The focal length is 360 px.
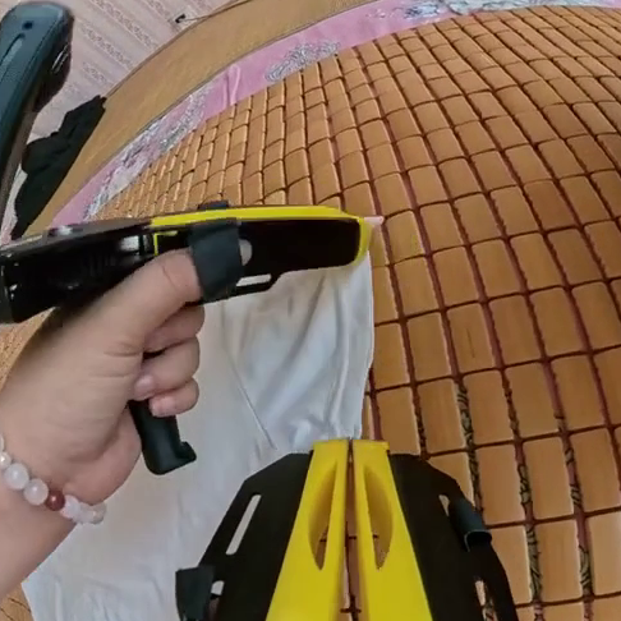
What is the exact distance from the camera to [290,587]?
5.6 cm

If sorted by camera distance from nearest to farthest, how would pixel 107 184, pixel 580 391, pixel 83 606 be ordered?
1. pixel 580 391
2. pixel 83 606
3. pixel 107 184

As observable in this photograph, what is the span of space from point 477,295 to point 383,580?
16.3 centimetres

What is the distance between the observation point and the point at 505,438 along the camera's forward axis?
145 mm

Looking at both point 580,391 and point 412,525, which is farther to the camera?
point 580,391

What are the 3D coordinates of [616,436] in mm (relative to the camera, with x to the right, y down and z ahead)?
(141, 46, 120)

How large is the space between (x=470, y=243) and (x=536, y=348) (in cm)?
7.4

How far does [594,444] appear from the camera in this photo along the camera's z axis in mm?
124

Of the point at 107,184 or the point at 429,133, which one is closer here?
the point at 429,133

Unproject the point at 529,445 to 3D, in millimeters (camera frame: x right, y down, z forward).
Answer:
(102, 56, 138)

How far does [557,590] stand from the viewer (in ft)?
0.33

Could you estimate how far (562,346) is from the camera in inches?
5.96

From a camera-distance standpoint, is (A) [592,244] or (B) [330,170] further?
(B) [330,170]

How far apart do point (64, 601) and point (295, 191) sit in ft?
1.52

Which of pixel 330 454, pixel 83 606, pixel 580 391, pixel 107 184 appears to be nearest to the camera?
pixel 330 454

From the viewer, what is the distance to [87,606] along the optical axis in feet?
0.76

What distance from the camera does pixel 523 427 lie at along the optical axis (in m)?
0.14

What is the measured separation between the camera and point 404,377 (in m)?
0.18

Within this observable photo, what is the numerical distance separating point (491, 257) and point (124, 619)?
1.265 ft

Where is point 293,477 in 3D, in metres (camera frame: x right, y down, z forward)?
(-0.005, 0.044, 0.090)

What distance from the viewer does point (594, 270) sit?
6.30 inches

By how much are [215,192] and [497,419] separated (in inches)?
12.67

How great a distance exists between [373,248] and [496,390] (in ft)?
0.38
